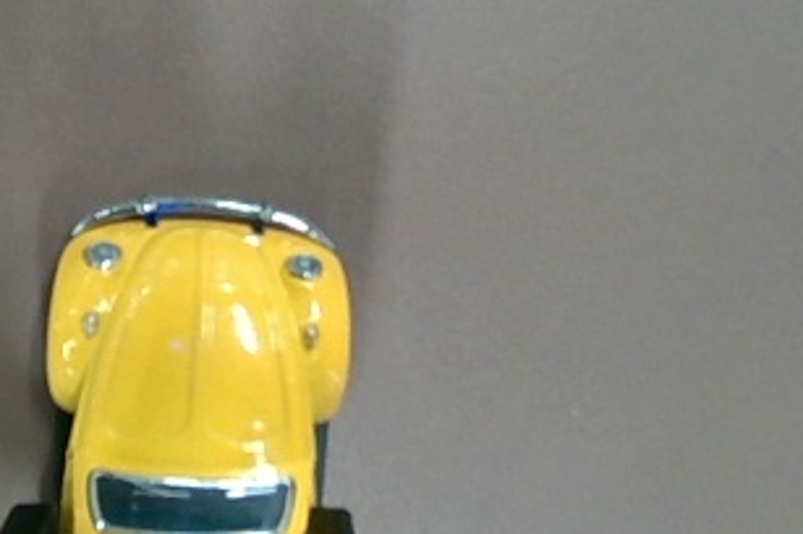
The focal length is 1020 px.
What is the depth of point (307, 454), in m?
0.148
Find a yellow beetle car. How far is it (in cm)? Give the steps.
Position in the image: (197, 310)
Opposite edges: (60, 508), (306, 513)
Size in pixels = √((306 - 60)² + (513 - 508)²) = 246 px
True size ≈ 3.4 cm
Distance from the camera = focal length · true size / size in pixels = 1020 · 3.4 / 246 = 14.1 cm
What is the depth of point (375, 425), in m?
0.182
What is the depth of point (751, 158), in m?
0.182
